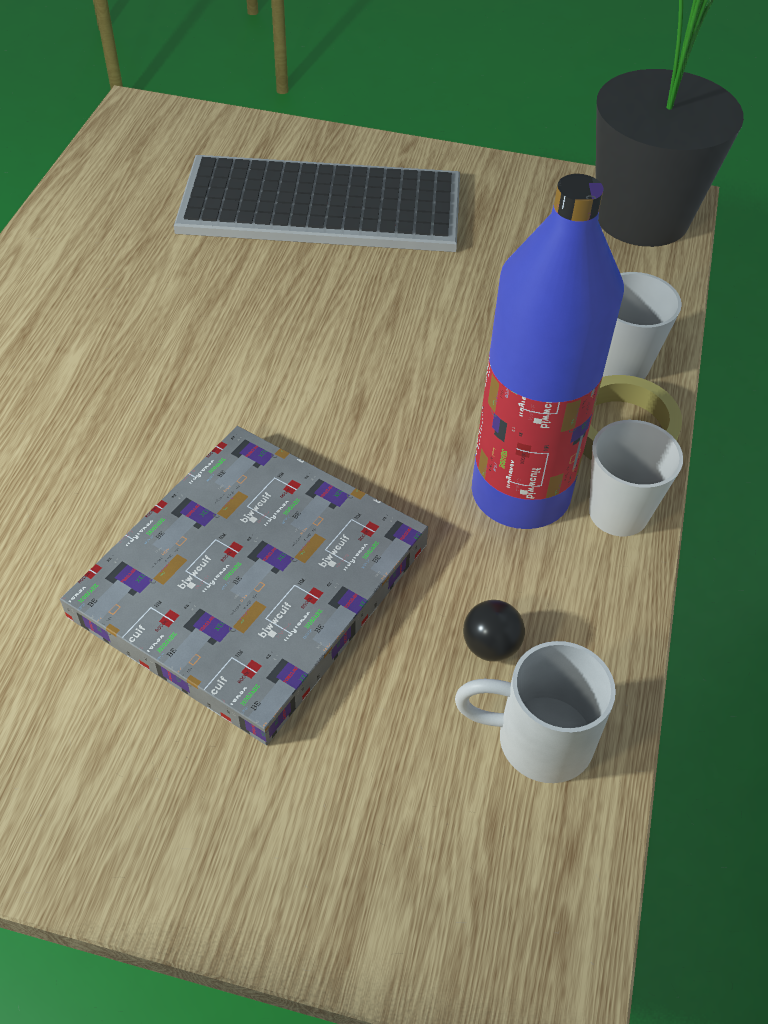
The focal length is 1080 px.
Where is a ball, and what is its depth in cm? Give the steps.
Location: (493, 630)
Edge pixels: (463, 631), (524, 631)
Span in pixels = 524 - 463 = 61 px
True span: about 4.6 cm
Distance = focal length * true span / span in pixels = 1080 * 4.6 / 61 = 81.4 cm
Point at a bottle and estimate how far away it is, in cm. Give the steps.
Location: (546, 361)
Edge pixels: (492, 337), (604, 364)
Span in pixels = sqrt((604 - 492)^2 + (364 - 337)^2) = 115 px
True span: about 8.4 cm
Distance = focal length * true span / span in pixels = 1080 * 8.4 / 115 = 78.9 cm
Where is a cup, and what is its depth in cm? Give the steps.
Location: (631, 463)
Edge pixels: (633, 534), (639, 420)
Span in pixels = sqrt((639 - 633)^2 + (534 - 420)^2) = 114 px
True span: about 9.6 cm
Distance = focal length * true span / span in pixels = 1080 * 9.6 / 114 = 90.9 cm
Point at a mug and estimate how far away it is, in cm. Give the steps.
Location: (555, 699)
Edge pixels: (502, 747), (597, 656)
Span in pixels = sqrt((597 - 502)^2 + (747 - 656)^2) = 132 px
True span: about 9.8 cm
Distance = focal length * true span / span in pixels = 1080 * 9.8 / 132 = 80.2 cm
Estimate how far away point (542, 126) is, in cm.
250.0
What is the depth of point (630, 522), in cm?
90.0
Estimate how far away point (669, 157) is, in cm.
105.6
